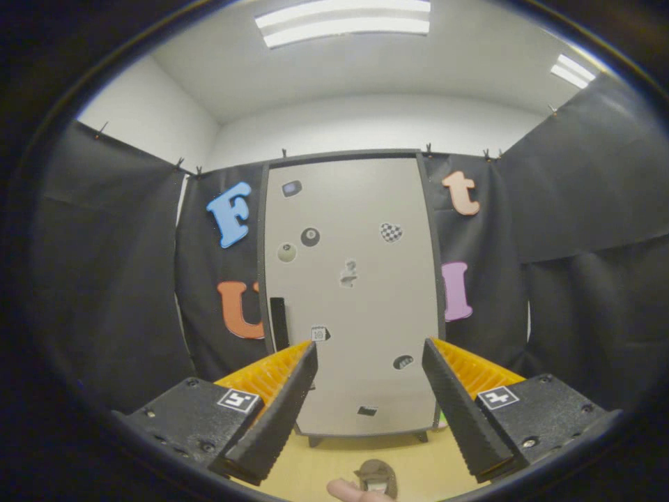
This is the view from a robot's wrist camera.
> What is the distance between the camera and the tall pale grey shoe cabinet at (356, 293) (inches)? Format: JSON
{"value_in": 17.2}
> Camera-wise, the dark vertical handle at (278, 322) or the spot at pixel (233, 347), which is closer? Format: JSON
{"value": "dark vertical handle at (278, 322)"}
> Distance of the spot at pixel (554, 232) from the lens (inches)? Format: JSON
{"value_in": 25.5}
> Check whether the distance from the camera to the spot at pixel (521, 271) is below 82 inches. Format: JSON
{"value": true}
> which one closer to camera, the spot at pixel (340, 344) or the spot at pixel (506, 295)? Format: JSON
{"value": "spot at pixel (340, 344)"}
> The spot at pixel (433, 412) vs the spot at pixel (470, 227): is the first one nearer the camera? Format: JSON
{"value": true}
